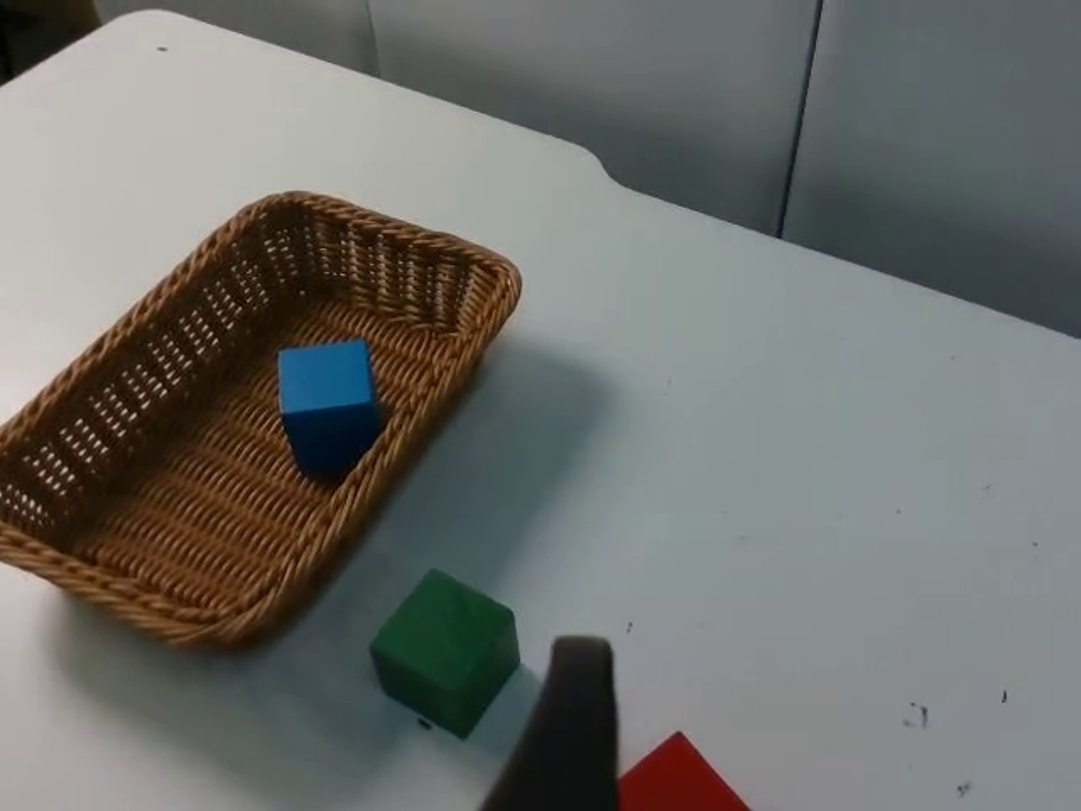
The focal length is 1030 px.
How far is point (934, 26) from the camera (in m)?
0.634
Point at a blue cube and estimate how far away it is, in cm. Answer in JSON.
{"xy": [328, 404], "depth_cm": 54.8}
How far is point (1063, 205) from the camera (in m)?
0.666
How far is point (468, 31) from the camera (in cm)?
85.6
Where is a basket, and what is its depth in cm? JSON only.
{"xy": [156, 497], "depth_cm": 58.0}
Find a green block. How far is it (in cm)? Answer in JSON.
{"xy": [445, 654], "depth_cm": 46.6}
